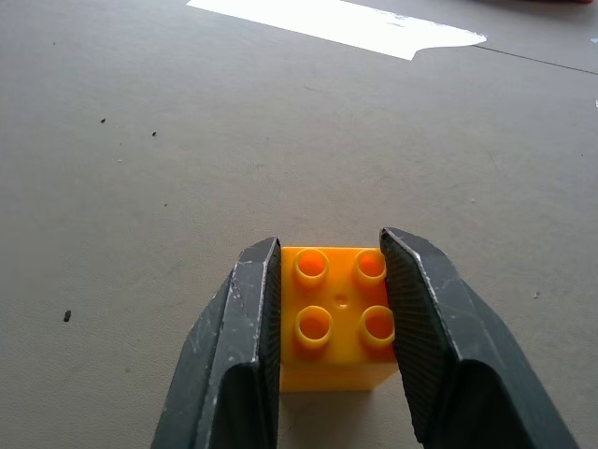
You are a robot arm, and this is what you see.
Operator: Which of the spot at pixel x=110, y=214 and the spot at pixel x=282, y=45 is at the front, depth-wise?
Robot: spot at pixel x=110, y=214
Operator: Which is farther out, the yellow-orange cube at x=334, y=318 or the spot at pixel x=397, y=79?
Robot: spot at pixel x=397, y=79
Operator: Measured from the camera, is the spot at pixel x=302, y=62 farther than the spot at pixel x=554, y=262?
Robot: yes
Operator: From this vantage point, how far off is the spot at pixel x=546, y=343 (centimeters)? Leave out the unit.
Robot: 12.5
Operator: How far is the spot at pixel x=179, y=300 from where the picture was taken (centimeters)? Leave out the unit.
Robot: 12.6
